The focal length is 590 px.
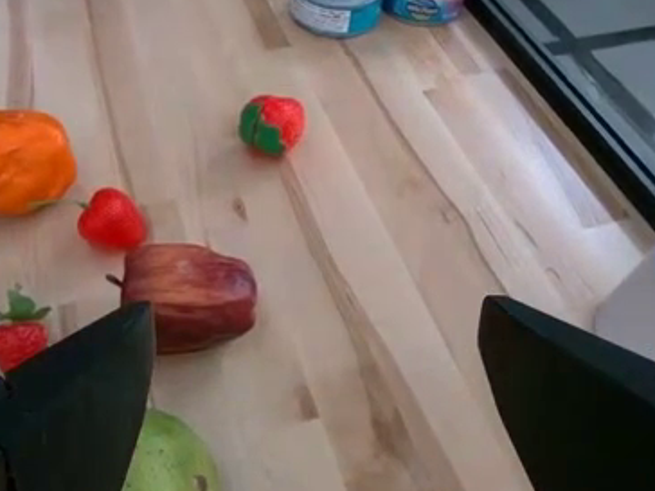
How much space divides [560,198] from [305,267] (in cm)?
20.0

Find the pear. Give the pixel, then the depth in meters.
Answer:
(161,488), 0.236 meters

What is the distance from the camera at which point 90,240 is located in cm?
35.8

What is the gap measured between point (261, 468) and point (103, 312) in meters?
0.134

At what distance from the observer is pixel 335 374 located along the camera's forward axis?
1.130ft

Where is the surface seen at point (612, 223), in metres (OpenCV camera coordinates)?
(0.201, -0.016, 0.433)

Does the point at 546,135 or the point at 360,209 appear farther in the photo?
the point at 546,135

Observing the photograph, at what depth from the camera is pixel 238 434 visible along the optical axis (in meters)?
0.318

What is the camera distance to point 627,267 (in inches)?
16.28

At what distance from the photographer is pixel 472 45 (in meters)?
0.540

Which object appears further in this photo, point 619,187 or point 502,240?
point 619,187

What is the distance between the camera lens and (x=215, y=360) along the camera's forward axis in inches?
13.40

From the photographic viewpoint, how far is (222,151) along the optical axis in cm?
43.5

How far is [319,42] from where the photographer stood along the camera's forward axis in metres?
0.522

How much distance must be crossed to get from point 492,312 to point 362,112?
387 millimetres

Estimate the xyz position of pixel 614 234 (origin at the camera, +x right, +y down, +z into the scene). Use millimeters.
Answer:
(200, -8, 428)

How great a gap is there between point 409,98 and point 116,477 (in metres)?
0.446

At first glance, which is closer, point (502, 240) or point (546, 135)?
point (502, 240)
